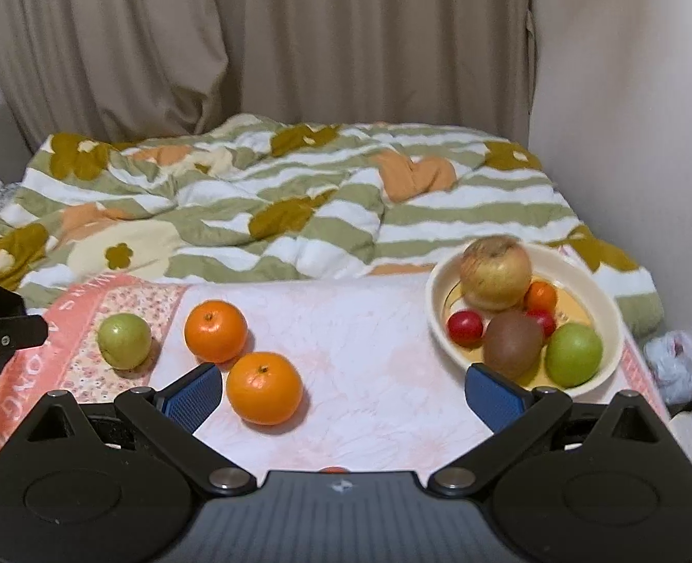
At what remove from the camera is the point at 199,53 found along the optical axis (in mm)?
1061

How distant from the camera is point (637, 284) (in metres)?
0.497

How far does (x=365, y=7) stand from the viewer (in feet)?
3.529

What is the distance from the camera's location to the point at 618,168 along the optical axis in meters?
0.784

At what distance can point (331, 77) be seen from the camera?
1.274 m

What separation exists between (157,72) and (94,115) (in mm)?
337

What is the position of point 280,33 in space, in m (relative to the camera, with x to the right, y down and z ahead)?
(-0.227, -0.873, 1.144)

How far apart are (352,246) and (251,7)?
974 millimetres

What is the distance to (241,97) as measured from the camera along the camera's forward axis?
1280mm

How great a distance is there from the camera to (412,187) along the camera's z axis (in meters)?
0.895

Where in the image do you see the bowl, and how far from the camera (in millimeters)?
[608, 314], 317 millimeters

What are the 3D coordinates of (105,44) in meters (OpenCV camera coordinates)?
(-0.859, -0.849, 0.984)

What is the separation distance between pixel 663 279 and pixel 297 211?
85.6 cm

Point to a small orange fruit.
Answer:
(333, 470)

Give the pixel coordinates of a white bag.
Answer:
[672, 363]

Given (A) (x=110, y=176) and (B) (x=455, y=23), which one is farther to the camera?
(B) (x=455, y=23)

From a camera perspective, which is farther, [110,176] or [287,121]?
[287,121]

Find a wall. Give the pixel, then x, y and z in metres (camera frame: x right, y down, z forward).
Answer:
[644, 113], at (0.705, -0.390, 0.637)

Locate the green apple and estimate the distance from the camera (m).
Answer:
(124,341), 0.301 m

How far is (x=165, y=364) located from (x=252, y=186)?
0.706m

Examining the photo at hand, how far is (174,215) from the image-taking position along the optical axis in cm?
88.3

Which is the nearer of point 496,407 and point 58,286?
point 496,407
